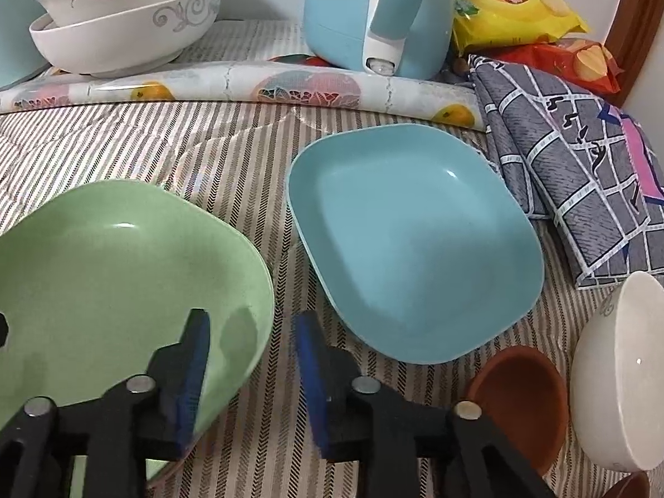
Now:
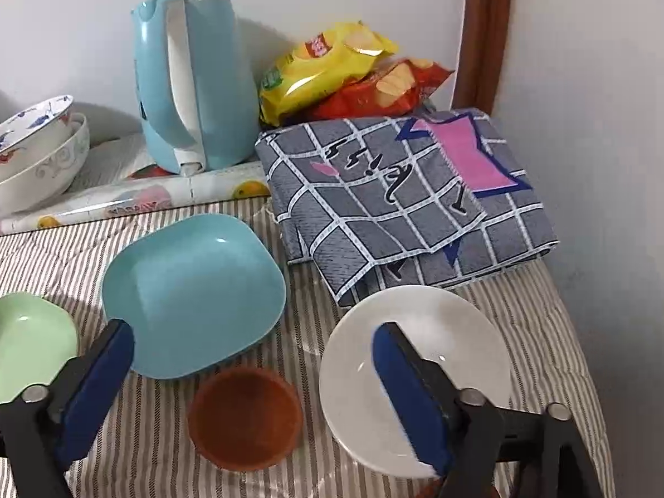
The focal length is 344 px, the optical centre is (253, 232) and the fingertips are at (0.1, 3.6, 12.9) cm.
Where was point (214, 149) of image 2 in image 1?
[416, 54]
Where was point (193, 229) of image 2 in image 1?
[412, 144]
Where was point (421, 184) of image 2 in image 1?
[611, 170]
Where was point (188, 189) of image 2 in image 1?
[386, 91]
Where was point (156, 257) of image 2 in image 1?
[353, 167]
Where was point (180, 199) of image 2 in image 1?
[370, 100]
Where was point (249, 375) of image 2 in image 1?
[531, 358]
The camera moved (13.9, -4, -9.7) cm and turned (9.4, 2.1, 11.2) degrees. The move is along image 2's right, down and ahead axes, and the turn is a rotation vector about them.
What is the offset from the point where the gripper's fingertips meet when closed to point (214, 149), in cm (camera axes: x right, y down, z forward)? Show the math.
In image 1: (416, 54)
Lens distortion: too large to triangulate
Estimated depth ~ 36.2 cm
Right of the camera ~ -4.3 cm
Down from the camera ~ -9.0 cm
Offset = (right, down, depth) - fingertips = (-4.3, -9.0, 36.2) - (0.1, 3.6, 12.9) = (-4.4, -12.6, 23.3) cm
Would the fingertips close on that exact spot? no
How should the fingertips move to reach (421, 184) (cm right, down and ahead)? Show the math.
In image 1: (611, 170)
Lens distortion: too large to triangulate
Estimated depth ~ 29.1 cm
Right of the camera ~ 15.6 cm
Down from the camera ~ -4.5 cm
Offset = (right, down, depth) - fingertips = (15.6, -4.5, 29.1) - (0.1, 3.6, 12.9) = (15.5, -8.1, 16.2) cm
Would the fingertips close on that exact spot? no
